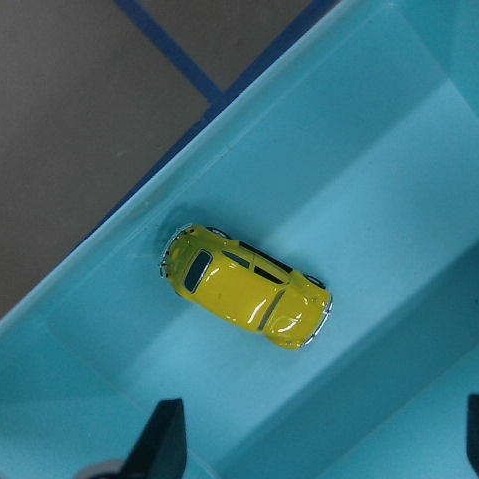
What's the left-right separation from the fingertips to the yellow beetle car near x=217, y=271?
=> From here, 2.1 inches to the left.
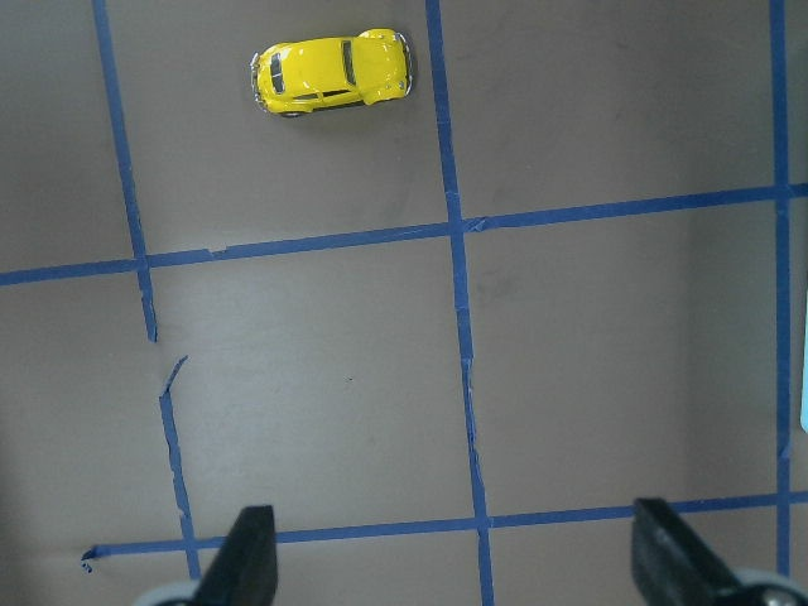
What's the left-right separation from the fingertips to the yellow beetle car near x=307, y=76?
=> From here, 3.1 inches to the left.
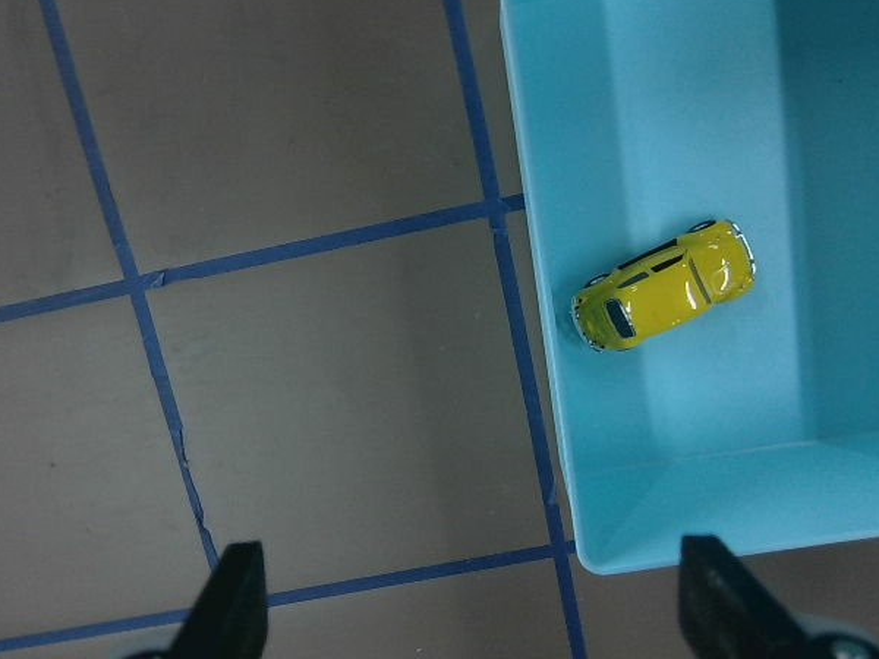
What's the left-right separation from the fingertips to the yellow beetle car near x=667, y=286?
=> From here, 5.3 inches to the right.
